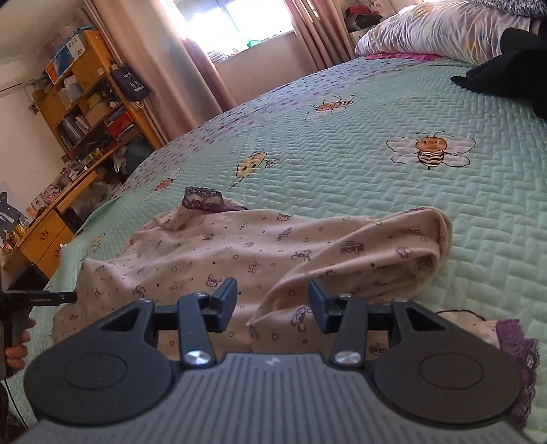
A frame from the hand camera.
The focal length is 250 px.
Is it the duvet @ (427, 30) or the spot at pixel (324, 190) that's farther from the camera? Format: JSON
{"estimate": "duvet @ (427, 30)"}
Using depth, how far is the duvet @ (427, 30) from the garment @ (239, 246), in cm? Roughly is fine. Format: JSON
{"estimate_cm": 98}
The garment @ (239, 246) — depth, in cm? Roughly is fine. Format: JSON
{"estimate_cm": 28}
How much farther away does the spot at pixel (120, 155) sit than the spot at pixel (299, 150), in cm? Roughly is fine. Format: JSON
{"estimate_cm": 161}
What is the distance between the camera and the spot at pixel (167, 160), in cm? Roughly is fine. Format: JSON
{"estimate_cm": 115}
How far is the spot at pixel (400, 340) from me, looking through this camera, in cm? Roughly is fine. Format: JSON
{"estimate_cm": 6}
